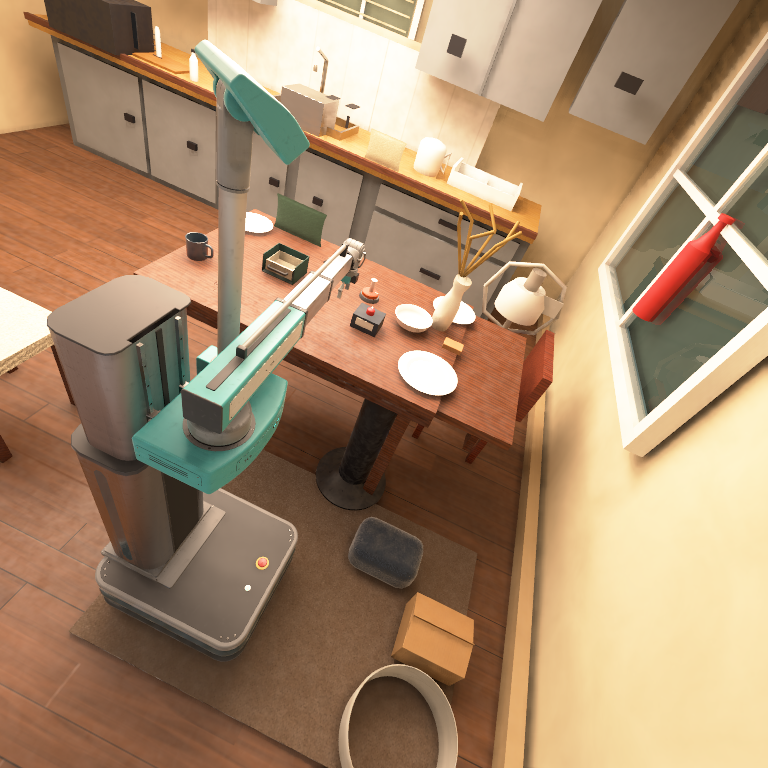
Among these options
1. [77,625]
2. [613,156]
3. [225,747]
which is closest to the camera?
[225,747]

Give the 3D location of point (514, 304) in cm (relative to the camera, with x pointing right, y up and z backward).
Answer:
(70.9, 43.2, -226.2)

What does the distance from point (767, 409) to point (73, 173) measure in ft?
15.822

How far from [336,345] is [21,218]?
9.474 feet

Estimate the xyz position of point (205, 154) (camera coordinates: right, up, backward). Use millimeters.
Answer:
(-1503, 1932, -3506)

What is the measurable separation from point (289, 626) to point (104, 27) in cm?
414.8

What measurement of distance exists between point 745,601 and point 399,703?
1217 mm

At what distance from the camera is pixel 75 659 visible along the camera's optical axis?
1.435 meters

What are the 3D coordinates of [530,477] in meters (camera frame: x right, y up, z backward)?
(0.871, -0.556, -2.476)

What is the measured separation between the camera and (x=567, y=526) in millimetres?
2006

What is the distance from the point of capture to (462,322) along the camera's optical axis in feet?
6.765

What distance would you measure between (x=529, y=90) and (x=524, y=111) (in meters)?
0.122

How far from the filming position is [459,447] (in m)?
2.620

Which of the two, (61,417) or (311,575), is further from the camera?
(61,417)

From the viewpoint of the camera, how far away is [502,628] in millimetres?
1916

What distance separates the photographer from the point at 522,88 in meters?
2.869

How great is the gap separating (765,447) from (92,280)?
347.5 centimetres

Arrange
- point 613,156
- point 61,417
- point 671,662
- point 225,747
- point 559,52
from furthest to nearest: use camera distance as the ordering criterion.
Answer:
1. point 613,156
2. point 559,52
3. point 61,417
4. point 225,747
5. point 671,662

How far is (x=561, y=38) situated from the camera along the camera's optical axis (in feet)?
8.713

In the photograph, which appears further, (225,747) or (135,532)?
(225,747)

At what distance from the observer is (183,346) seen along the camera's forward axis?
3.223ft

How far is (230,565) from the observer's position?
5.008ft
